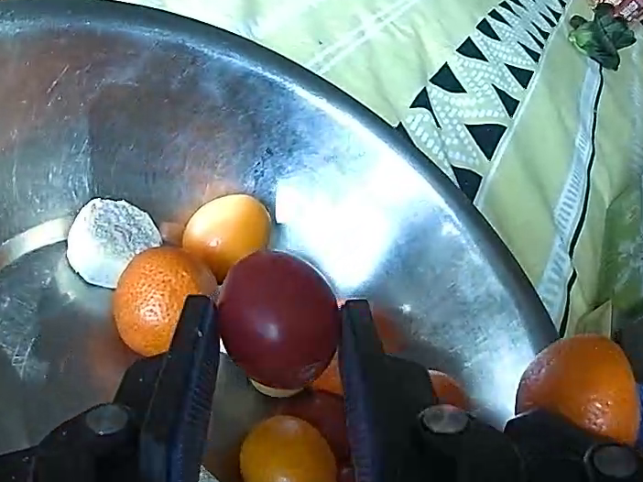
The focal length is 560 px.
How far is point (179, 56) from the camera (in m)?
0.23
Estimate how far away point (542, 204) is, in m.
0.40
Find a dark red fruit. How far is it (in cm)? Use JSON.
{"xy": [277, 307], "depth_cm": 10.8}
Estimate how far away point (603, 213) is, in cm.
43.6
